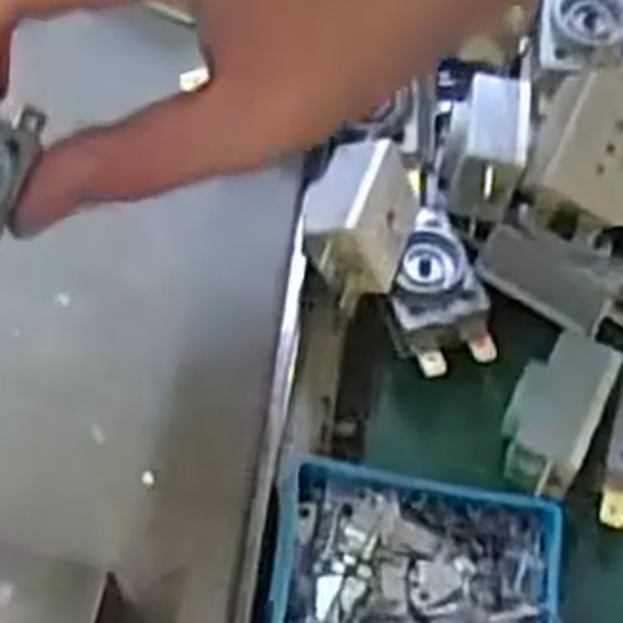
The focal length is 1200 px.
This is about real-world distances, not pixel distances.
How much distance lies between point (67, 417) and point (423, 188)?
13.8 centimetres

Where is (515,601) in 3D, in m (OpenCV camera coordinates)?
(0.050, 0.072, 0.312)

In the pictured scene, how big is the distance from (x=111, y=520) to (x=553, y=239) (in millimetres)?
147

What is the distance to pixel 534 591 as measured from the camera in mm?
314

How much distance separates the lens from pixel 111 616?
0.293 m

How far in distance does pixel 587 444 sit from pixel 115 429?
12.4cm

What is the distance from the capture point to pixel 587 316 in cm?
35.2

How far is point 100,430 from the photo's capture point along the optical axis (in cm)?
31.5

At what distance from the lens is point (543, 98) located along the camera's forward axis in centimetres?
36.9

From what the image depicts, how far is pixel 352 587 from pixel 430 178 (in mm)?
136

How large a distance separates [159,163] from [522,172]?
0.461ft

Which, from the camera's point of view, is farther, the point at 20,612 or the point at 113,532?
the point at 113,532

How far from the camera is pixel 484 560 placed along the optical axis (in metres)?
0.318

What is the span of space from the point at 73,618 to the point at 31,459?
0.180 feet

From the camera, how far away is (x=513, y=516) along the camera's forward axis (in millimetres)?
327

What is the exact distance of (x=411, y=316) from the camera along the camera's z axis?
0.353m

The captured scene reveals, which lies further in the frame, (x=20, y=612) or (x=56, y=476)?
(x=56, y=476)

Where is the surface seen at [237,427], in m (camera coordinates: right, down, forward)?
(-0.020, 0.031, 0.320)

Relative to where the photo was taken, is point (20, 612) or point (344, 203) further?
point (344, 203)

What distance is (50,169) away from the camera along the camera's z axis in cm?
24.1

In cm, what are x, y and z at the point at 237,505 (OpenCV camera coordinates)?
(-1.9, 5.0, 31.2)
